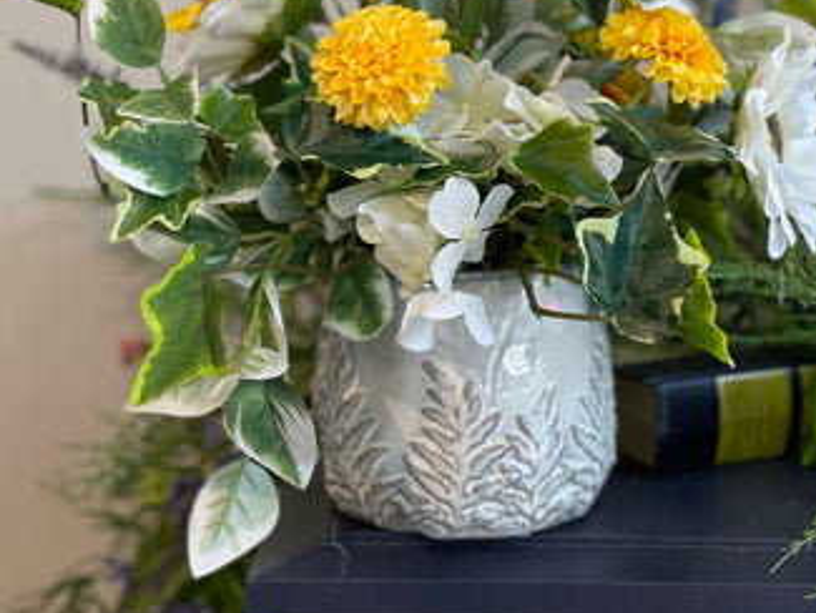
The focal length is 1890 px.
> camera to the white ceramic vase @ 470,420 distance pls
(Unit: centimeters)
That's 78.5cm.
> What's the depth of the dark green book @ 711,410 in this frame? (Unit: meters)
It's about 0.881m away.
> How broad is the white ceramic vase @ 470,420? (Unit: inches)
roughly 4.9in
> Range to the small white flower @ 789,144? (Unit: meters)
Somewhere near 0.808m.
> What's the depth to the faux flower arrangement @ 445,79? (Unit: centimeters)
Maybe 74.1cm.
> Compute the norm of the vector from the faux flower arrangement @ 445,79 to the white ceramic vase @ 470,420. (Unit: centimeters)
That's roughly 14.9cm.
